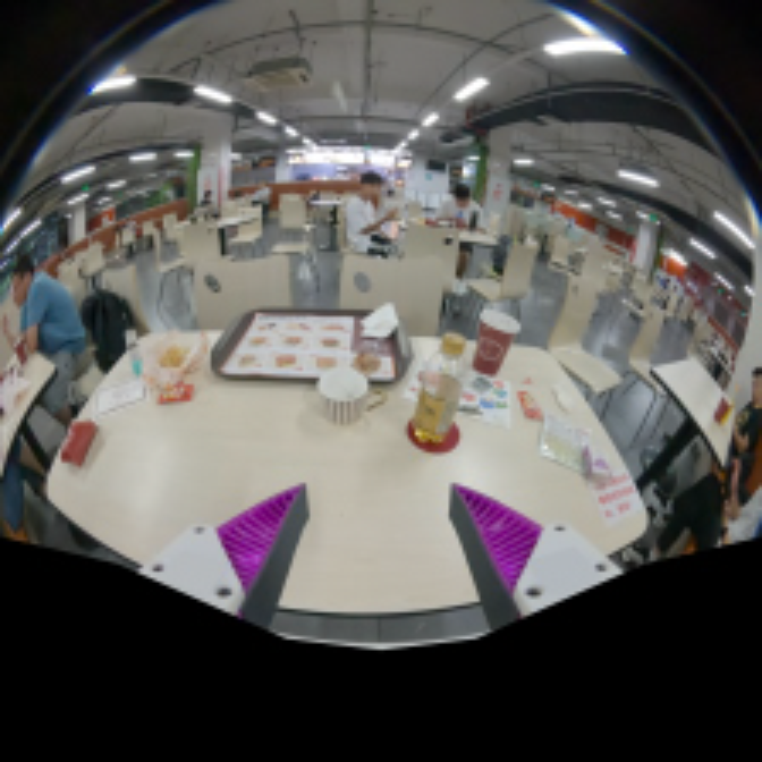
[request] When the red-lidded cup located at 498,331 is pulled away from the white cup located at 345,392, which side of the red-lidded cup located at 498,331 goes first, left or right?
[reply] right
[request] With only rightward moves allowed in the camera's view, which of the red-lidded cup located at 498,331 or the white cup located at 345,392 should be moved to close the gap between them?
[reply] the white cup
